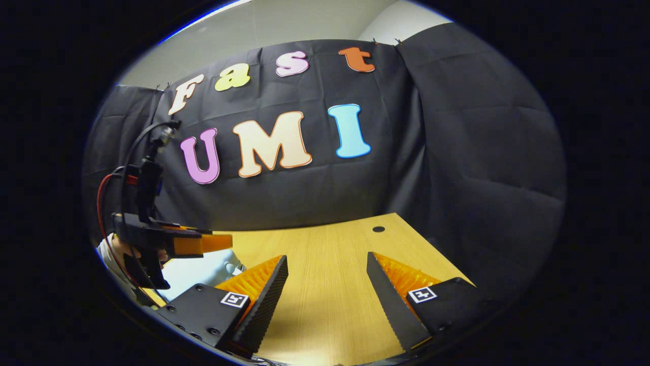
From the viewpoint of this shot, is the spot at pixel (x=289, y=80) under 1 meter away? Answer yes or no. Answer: Yes.
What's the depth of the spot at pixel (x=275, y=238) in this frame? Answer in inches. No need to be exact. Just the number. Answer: 28
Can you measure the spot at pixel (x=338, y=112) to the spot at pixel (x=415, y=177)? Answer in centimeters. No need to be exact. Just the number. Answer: 59
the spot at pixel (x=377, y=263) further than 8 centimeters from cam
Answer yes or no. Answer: Yes.
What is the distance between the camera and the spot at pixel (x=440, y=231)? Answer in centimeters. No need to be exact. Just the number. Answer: 78
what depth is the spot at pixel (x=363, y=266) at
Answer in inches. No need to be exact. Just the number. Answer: 18
